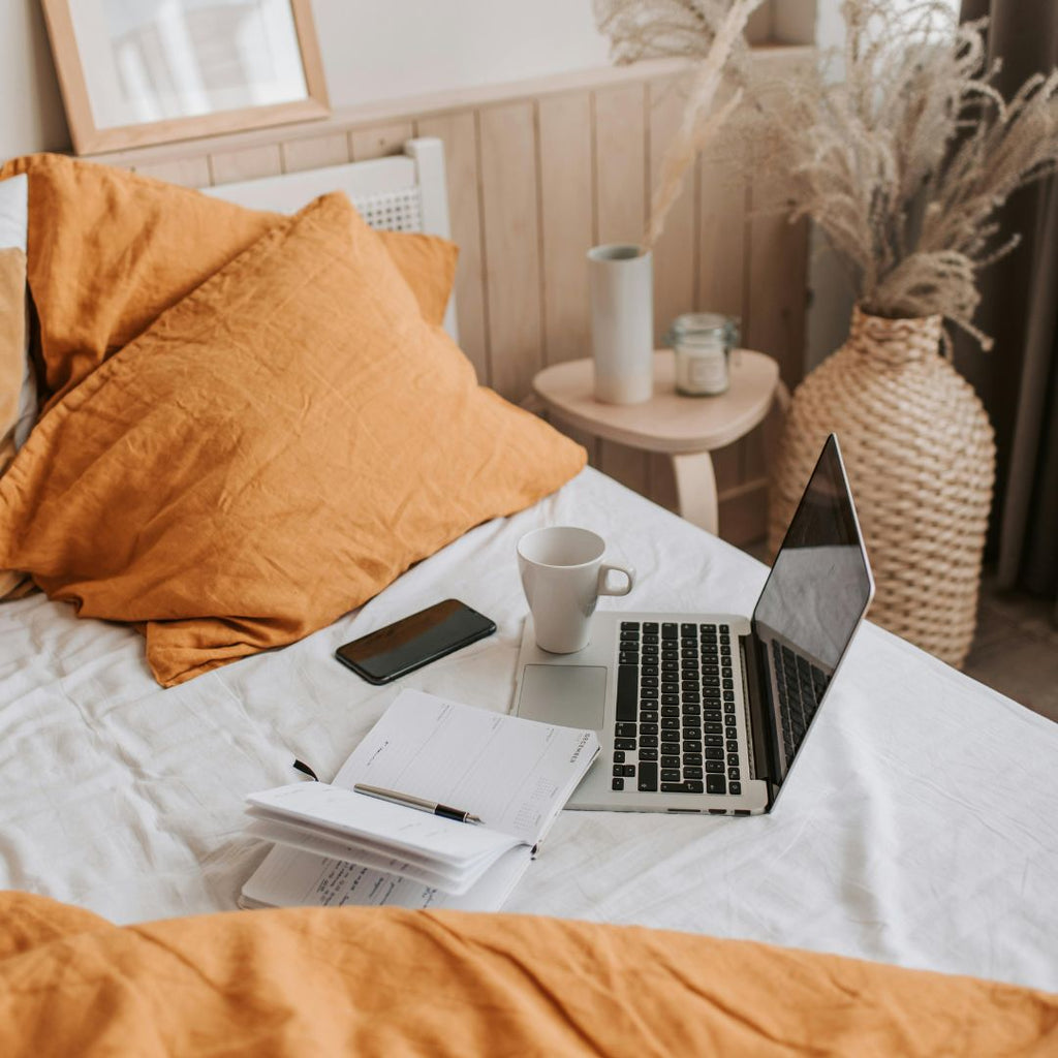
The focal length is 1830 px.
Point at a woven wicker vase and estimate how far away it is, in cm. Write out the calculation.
Pixel: (899, 473)
Opposite edges: (858, 311), (954, 663)
Apparent size = √((954 - 858)² + (663 - 311)²) = 365 px
True size ≈ 54.4 cm
Distance from the camera = focal length · true size / apparent size = 1830 · 54.4 / 365 = 272.7 cm
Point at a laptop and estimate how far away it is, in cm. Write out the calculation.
Pixel: (714, 675)
Opposite edges: (568, 805), (864, 555)
Apparent size = √((864 - 568)² + (805 - 555)²) = 387 px
True size ≈ 38.5 cm
Distance from the camera = focal length · true size / apparent size = 1830 · 38.5 / 387 = 182.1 cm
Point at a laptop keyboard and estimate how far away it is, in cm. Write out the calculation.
Pixel: (675, 710)
Opposite edges: (671, 621), (681, 792)
Apparent size = √((681 - 671)² + (792 - 621)²) = 171 px
True size ≈ 17.3 cm
Distance from the camera = focal length · true size / apparent size = 1830 · 17.3 / 171 = 185.1 cm
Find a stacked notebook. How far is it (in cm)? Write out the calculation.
Pixel: (408, 837)
Opposite edges: (244, 888), (596, 748)
Apparent size = √((596 - 244)² + (888 - 748)²) = 379 px
True size ≈ 34.3 cm
Distance from the camera = focal length · true size / apparent size = 1830 · 34.3 / 379 = 165.6 cm
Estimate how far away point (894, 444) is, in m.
2.687
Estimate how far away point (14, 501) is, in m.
2.106
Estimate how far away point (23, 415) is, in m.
2.178
